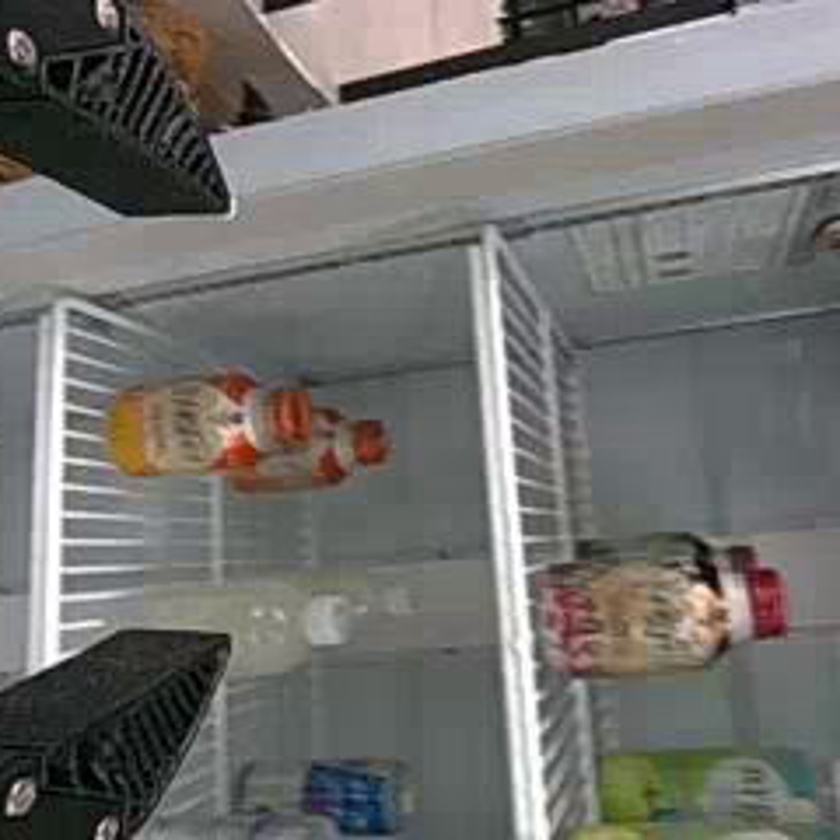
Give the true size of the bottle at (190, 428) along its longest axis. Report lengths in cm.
about 13.0 cm

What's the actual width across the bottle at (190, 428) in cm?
about 5.9 cm

